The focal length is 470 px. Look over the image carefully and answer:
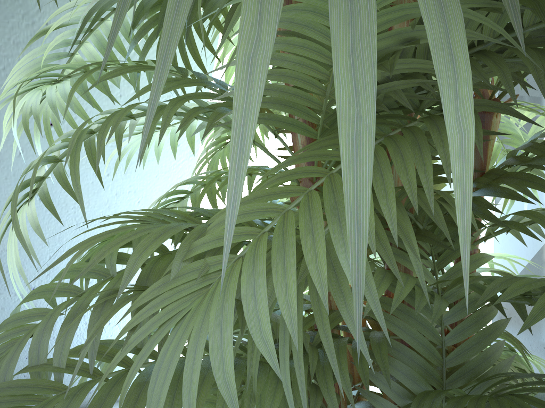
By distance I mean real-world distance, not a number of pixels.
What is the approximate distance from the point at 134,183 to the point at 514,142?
1.06 m

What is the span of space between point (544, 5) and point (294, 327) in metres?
0.23

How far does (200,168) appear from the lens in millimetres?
730

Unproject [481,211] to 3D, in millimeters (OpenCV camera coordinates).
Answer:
(190, 7, 429)

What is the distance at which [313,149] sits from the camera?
38 cm

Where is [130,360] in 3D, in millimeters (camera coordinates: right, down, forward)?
(-111, 122, 367)

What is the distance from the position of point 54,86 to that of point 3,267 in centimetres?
112

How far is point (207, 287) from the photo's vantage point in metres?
0.30

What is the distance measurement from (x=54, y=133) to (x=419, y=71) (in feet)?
3.66

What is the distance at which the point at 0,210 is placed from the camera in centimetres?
134

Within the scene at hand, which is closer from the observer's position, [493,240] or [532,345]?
[532,345]

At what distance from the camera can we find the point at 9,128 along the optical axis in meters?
0.65

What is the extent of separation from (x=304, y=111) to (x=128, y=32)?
383 millimetres

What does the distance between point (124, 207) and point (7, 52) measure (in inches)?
22.3

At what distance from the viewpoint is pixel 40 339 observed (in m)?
0.36

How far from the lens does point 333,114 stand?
1.36 feet

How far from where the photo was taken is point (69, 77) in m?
0.54

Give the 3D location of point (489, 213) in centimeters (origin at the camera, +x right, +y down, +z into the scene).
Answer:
(19, 1, 42)

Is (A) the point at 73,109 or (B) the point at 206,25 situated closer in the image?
(A) the point at 73,109

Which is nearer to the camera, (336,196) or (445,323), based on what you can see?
(336,196)

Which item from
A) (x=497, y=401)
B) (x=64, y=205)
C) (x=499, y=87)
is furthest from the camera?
(x=64, y=205)

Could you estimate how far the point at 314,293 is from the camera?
1.08 ft

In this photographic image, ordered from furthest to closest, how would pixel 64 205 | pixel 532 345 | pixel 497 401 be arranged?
pixel 532 345 > pixel 64 205 > pixel 497 401
